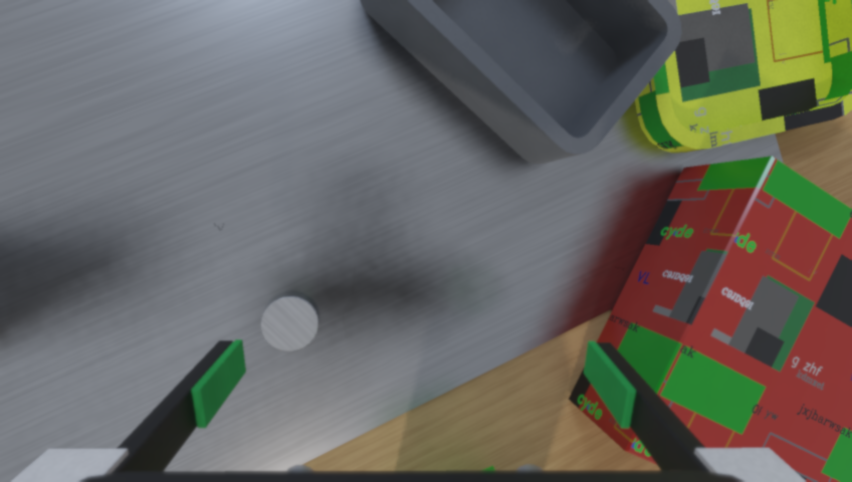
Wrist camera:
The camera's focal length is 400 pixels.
Lining up the fingers on the box at 743,317 means moving them 11.9 centimetres to the right and 0.1 centimetres up.
From the current fingertip position, the tray at 544,56 is reached by moving 5.3 centimetres to the right, 9.6 centimetres up and 7.0 centimetres forward.
The TCP, moving up or down in the tool frame to center on point 110,235, needs to go 2.9 centimetres up.
